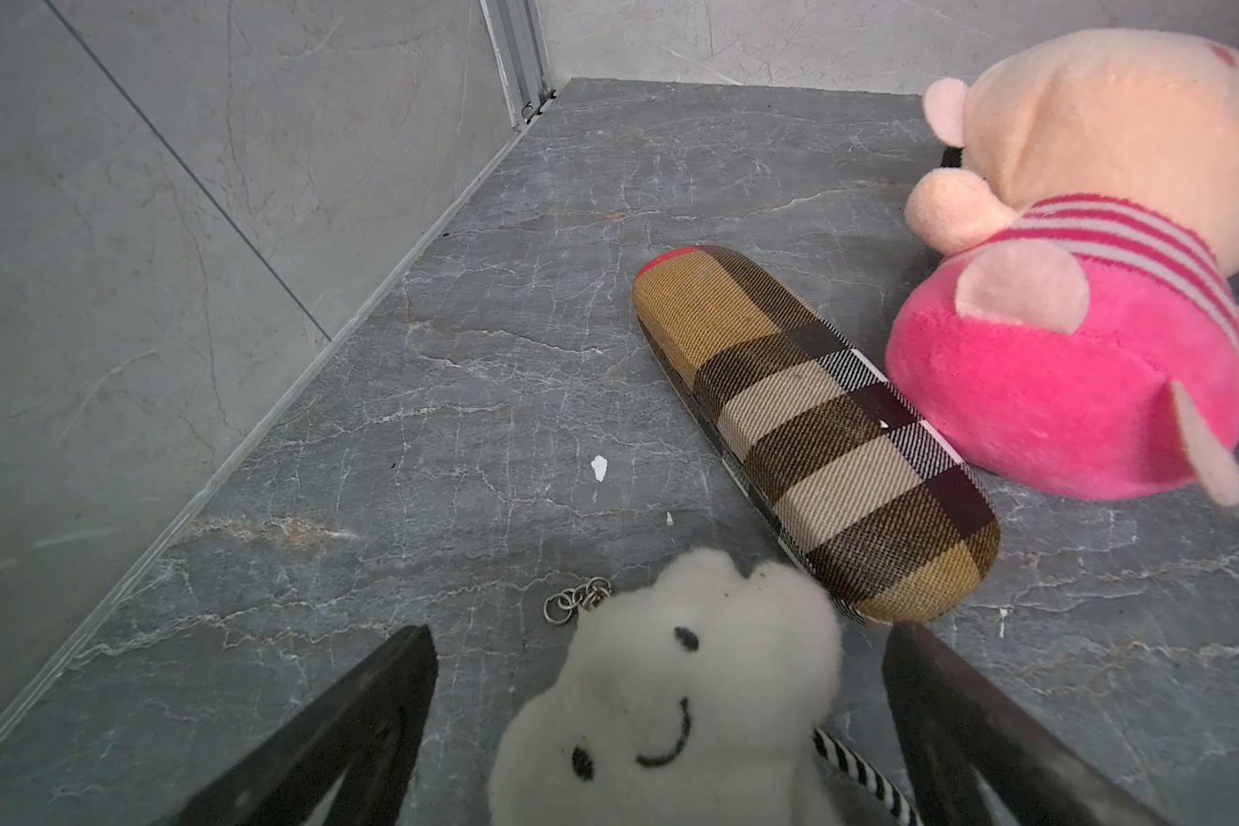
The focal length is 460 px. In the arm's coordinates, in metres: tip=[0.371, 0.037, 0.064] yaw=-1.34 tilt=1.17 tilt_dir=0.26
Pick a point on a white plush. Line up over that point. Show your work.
White plush: at (713, 648)
Spot straight below the gripper: (662, 671)
Offset right in the picture ≈ 0.011 m
Offset up in the picture ≈ 0.005 m
Picture right, in the arm's axes = (cos(yaw), sin(yaw)) = (cos(-1.34), sin(-1.34)) = (0.229, -0.973)
Picture up, in the arm's axes = (-sin(yaw), cos(yaw)) = (0.973, 0.229)
Move = offset right · picture right + offset up · picture up = 0.011 · (0.229, -0.973) + 0.005 · (0.973, 0.229) = (0.007, -0.010) m
Goal = tip + move = (0.371, 0.037) + (0.007, -0.010) = (0.378, 0.027) m
Distance to move = √(0.007² + (-0.010)²) = 0.012 m
Lined up already (within 0.02 m)? 0.012 < 0.02, so yes
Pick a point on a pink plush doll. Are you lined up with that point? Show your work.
Pink plush doll: at (1077, 349)
Spot straight below the gripper: (662, 671)
Offset right in the picture ≈ 0.111 m
Offset up in the picture ≈ 0.064 m
Picture right, in the arm's axes = (cos(yaw), sin(yaw)) = (cos(-1.34), sin(-1.34)) = (0.229, -0.973)
Picture up, in the arm's axes = (-sin(yaw), cos(yaw)) = (0.973, 0.229)
Move = offset right · picture right + offset up · picture up = 0.111 · (0.229, -0.973) + 0.064 · (0.973, 0.229) = (0.088, -0.093) m
Goal = tip + move = (0.371, 0.037) + (0.088, -0.093) = (0.459, -0.056) m
Distance to move = √(0.088² + (-0.093)²) = 0.128 m
Lined up (within 0.02 m)? 0.128 ≥ 0.02, so no
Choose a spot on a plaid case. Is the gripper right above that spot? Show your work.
Plaid case: at (869, 498)
Spot straight below the gripper: (662, 671)
Offset right in the picture ≈ 0.058 m
Offset up in the picture ≈ 0.041 m
Picture right, in the arm's axes = (cos(yaw), sin(yaw)) = (cos(-1.34), sin(-1.34)) = (0.229, -0.973)
Picture up, in the arm's axes = (-sin(yaw), cos(yaw)) = (0.973, 0.229)
Move = offset right · picture right + offset up · picture up = 0.058 · (0.229, -0.973) + 0.041 · (0.973, 0.229) = (0.053, -0.047) m
Goal = tip + move = (0.371, 0.037) + (0.053, -0.047) = (0.424, -0.010) m
Distance to move = √(0.053² + (-0.047)²) = 0.071 m
Lined up (within 0.02 m)? 0.071 ≥ 0.02, so no
